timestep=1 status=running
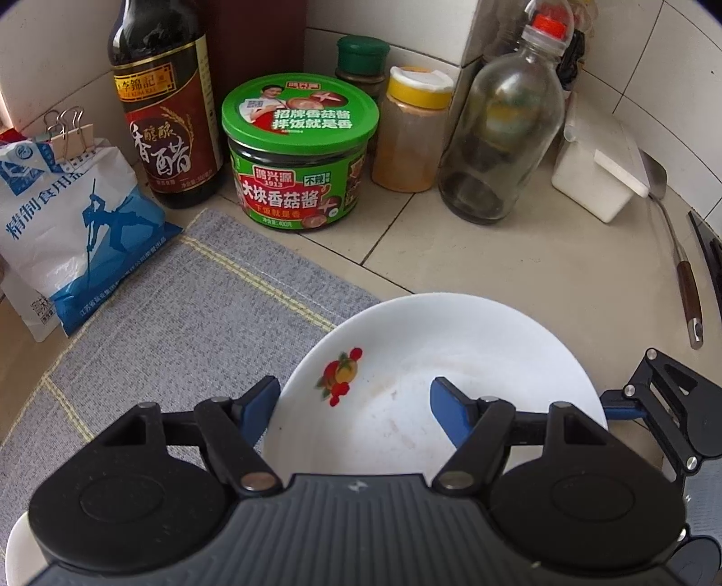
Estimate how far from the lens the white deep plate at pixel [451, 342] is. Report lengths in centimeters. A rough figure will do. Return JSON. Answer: {"estimate_cm": 17}
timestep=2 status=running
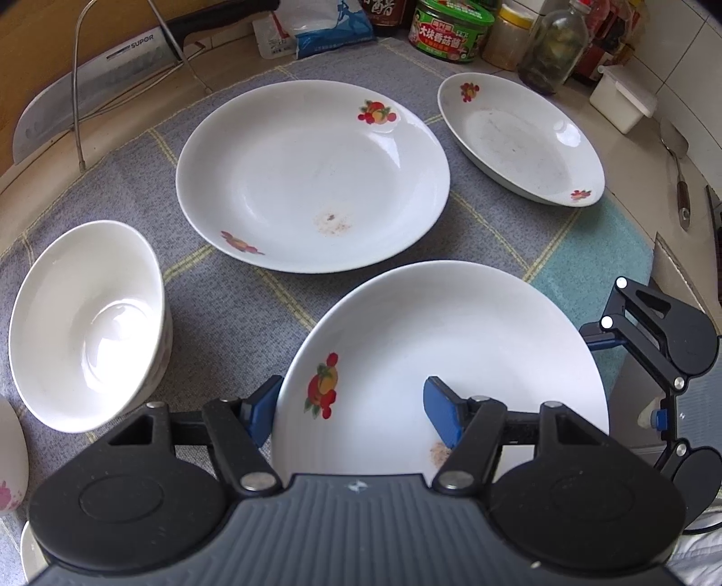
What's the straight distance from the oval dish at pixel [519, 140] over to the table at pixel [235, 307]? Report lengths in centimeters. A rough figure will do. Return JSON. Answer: {"estimate_cm": 30}
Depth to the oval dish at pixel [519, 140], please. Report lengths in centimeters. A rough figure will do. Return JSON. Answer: {"estimate_cm": 28}
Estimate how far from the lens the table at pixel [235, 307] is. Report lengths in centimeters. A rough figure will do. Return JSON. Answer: {"estimate_cm": 19}
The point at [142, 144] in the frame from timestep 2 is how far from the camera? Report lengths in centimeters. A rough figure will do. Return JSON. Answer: {"estimate_cm": 23}
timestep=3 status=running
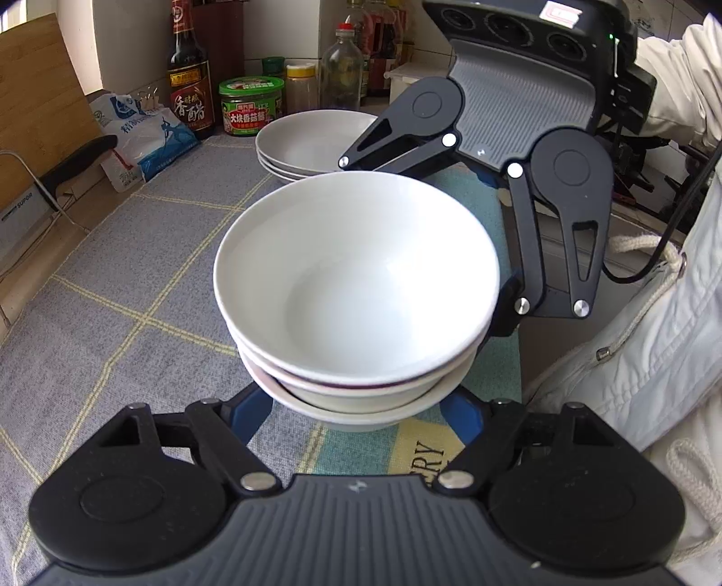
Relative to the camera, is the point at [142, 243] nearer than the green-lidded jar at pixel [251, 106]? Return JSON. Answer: {"estimate": true}
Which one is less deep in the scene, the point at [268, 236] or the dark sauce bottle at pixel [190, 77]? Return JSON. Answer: {"estimate": "point at [268, 236]"}
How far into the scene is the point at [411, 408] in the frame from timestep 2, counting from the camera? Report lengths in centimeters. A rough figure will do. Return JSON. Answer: {"estimate_cm": 15}
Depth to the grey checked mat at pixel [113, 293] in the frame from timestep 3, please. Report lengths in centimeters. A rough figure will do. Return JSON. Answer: {"estimate_cm": 24}
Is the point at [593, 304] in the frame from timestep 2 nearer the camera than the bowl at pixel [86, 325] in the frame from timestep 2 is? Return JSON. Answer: {"estimate": false}
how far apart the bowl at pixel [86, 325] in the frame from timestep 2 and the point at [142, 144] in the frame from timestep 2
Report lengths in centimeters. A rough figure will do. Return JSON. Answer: {"estimate_cm": 17}
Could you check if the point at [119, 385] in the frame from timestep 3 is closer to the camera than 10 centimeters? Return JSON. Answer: {"estimate": false}
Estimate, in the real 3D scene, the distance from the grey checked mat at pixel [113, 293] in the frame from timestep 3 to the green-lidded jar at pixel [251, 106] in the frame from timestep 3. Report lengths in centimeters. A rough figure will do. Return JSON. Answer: {"estimate_cm": 34}
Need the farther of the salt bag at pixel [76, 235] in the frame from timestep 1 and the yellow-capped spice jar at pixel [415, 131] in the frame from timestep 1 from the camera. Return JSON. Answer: {"estimate": "yellow-capped spice jar"}
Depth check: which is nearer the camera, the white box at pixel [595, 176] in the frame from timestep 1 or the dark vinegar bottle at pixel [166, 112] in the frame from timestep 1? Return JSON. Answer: {"estimate": "dark vinegar bottle"}
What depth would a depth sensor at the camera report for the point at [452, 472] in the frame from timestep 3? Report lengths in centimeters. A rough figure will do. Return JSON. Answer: {"estimate_cm": 6}
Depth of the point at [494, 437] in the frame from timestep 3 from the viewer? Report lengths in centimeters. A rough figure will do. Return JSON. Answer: {"estimate_cm": 8}
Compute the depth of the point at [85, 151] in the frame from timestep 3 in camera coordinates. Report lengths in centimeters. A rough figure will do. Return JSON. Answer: {"estimate_cm": 27}
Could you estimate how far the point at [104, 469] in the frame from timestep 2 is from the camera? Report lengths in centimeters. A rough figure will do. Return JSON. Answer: {"estimate_cm": 5}
